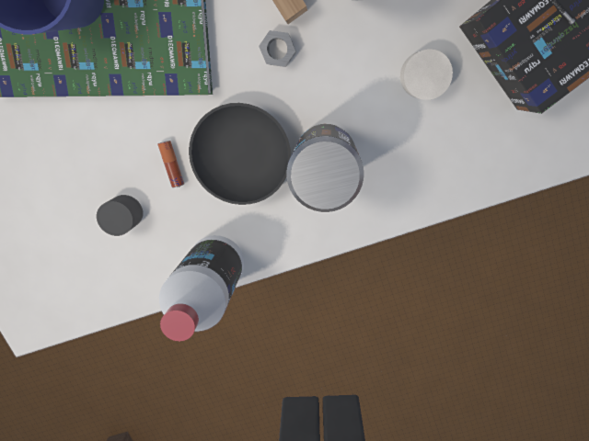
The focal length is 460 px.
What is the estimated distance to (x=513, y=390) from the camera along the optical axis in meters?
1.644

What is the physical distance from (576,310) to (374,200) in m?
1.389

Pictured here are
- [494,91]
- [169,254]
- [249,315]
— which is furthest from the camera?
[249,315]

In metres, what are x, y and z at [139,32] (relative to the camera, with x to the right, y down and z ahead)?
(-0.152, -0.186, 0.463)

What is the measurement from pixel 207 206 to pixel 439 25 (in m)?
0.314

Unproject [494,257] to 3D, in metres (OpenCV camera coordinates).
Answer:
(0.667, 0.124, 1.501)

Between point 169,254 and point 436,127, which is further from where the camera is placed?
point 169,254

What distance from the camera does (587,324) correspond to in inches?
60.97

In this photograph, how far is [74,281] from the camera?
0.571 m

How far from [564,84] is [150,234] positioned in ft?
1.506

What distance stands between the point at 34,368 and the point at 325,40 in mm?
1768

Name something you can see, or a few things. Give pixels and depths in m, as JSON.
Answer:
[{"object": "box", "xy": [552, 45], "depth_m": 0.401}, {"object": "battery", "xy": [170, 163], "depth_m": 0.505}, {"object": "can", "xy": [325, 169], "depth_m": 0.386}, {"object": "bolt", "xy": [563, 12], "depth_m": 0.390}, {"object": "cap", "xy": [426, 74], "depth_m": 0.449}, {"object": "nut", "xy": [266, 46], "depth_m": 0.460}]

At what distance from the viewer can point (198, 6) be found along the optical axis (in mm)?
452

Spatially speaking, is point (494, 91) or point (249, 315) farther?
point (249, 315)

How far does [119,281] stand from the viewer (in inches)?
22.32

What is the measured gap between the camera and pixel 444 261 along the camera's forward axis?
1517 mm

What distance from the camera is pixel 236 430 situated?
177.2 centimetres

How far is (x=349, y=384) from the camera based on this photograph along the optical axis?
1.681 metres
